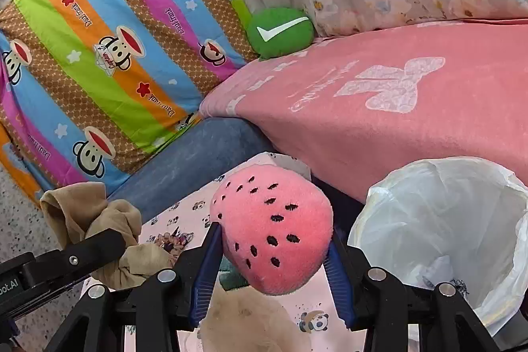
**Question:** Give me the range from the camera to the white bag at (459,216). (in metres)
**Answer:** The depth is 0.321m.

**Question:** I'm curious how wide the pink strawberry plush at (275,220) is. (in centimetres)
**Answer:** Maybe 5.3cm.

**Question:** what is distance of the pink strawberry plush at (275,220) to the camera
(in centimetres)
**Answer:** Estimated at 10.2cm.

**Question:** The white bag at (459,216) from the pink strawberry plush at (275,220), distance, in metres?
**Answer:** 0.387m

